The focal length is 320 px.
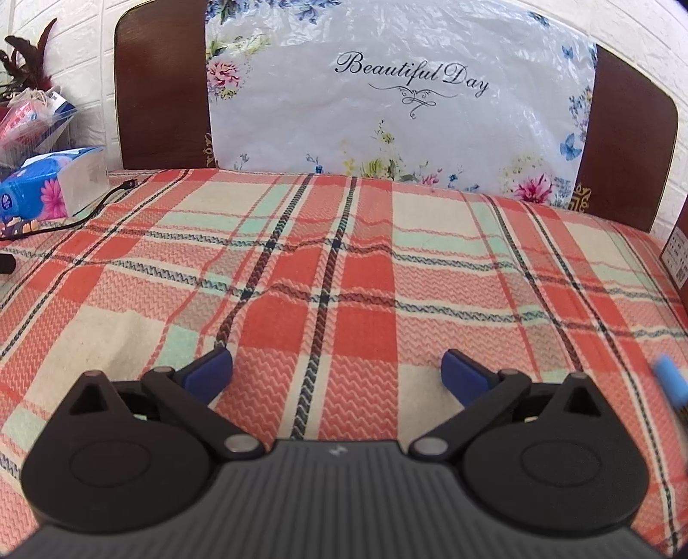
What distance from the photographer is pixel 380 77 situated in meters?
0.294

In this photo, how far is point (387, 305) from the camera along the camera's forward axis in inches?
7.03

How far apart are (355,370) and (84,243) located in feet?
0.806

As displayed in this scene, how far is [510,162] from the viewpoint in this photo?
0.330 meters

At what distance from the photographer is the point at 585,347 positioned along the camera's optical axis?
154 mm

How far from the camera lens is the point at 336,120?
13.03 inches

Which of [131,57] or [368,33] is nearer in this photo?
[368,33]

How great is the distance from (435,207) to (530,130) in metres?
0.177

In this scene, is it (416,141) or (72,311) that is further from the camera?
(416,141)

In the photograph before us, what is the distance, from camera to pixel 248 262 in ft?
0.672

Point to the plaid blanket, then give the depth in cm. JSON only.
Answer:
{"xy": [344, 267], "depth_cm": 20.4}

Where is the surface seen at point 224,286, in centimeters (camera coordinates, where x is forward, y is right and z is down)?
(18.5, -6.6, 0.5)

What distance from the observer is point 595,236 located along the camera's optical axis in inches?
10.84

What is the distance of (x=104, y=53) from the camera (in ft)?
0.952

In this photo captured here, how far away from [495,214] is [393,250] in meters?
0.140

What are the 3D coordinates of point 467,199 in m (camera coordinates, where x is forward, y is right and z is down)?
(0.311, 0.139, -0.083)

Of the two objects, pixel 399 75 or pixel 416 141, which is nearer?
pixel 399 75

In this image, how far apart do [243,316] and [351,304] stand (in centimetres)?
5.9
